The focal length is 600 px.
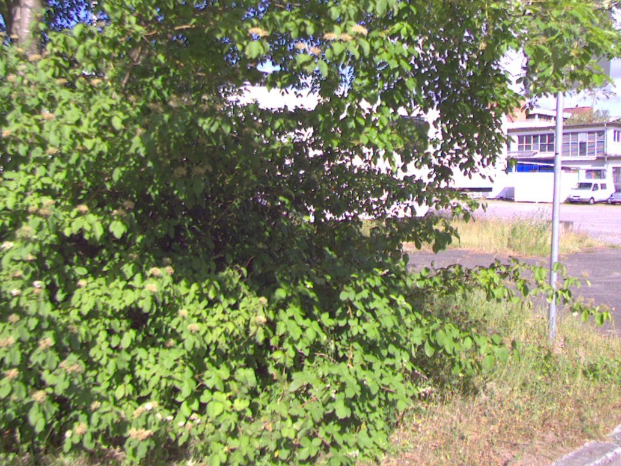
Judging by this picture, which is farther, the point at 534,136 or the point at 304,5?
the point at 534,136

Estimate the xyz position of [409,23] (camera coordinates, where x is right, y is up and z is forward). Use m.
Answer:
(0.37, 0.75, 2.19)

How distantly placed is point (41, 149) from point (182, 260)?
2.22 metres

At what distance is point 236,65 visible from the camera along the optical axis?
3.77m

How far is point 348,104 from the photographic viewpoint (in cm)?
236

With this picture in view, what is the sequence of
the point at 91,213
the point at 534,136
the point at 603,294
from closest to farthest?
the point at 91,213 < the point at 603,294 < the point at 534,136

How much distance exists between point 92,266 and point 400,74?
2.56 meters

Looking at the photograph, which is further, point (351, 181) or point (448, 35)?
point (351, 181)

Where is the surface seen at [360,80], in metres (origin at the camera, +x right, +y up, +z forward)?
(0.21, 0.62, 2.47)

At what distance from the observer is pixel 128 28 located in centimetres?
221

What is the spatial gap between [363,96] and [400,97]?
202 mm

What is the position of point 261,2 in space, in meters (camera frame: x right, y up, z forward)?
(-0.16, 0.72, 1.88)

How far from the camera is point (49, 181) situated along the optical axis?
258 centimetres

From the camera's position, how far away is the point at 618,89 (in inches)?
141

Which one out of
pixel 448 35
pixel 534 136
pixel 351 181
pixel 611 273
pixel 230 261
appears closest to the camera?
pixel 448 35

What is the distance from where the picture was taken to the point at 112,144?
2181 millimetres

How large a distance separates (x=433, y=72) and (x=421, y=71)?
0.19 feet

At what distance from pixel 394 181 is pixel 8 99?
288cm

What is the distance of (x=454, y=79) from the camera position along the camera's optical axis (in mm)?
2957

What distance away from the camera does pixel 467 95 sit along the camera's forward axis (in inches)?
116

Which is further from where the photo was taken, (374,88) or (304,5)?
(374,88)

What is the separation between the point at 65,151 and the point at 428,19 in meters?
1.53

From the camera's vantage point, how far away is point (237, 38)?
1.96 metres
